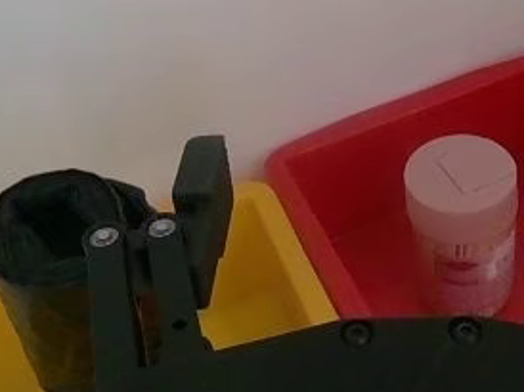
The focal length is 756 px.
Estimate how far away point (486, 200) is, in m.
0.324
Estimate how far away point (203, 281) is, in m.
0.152
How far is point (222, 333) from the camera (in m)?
0.374
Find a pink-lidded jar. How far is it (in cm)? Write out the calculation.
Location: (461, 217)
Opposite edges: (412, 224), (517, 224)
Apparent span = 517 - 412 = 105 px
Actual span: about 4.7 cm
Depth = focal length * actual span / apparent span = 756 * 4.7 / 105 = 33.8 cm
